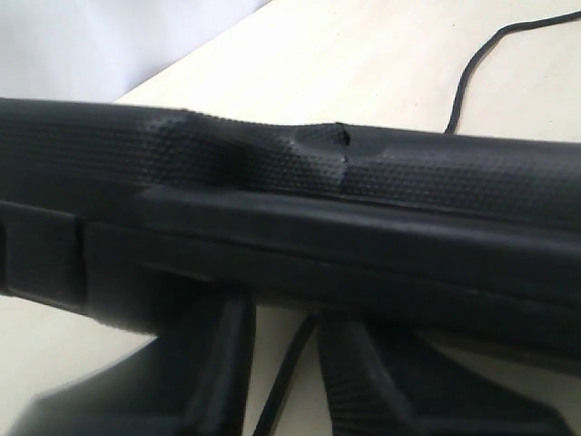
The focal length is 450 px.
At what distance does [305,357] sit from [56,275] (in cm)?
15.2

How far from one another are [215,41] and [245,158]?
50.7 centimetres

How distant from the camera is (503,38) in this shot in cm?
41.3

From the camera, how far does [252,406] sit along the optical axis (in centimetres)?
21.5

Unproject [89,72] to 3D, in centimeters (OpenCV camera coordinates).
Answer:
(-21.1, -13.3, 47.6)

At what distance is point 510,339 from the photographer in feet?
0.255

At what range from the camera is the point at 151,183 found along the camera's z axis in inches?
3.65

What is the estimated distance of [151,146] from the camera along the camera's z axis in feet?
0.301

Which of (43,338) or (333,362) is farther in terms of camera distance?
(43,338)

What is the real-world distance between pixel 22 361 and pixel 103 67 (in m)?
0.324

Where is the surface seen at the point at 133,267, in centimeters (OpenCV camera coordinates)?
(-3.4, 1.5, 9.8)

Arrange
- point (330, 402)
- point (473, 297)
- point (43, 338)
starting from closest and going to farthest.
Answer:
point (473, 297) < point (330, 402) < point (43, 338)

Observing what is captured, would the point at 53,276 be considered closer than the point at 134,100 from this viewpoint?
Yes

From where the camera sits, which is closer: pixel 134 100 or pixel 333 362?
pixel 333 362

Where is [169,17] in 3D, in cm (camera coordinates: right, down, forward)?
(-13.8, -20.8, 51.9)

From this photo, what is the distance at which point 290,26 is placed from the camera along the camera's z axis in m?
0.545

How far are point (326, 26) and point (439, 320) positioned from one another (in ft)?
1.612

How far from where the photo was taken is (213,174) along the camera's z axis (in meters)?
0.095

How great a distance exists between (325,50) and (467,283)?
436 millimetres

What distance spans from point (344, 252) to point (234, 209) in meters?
0.023

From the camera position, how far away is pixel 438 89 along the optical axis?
1.241 feet

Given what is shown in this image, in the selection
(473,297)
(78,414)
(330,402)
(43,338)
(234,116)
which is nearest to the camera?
(78,414)

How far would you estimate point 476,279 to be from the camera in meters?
0.077
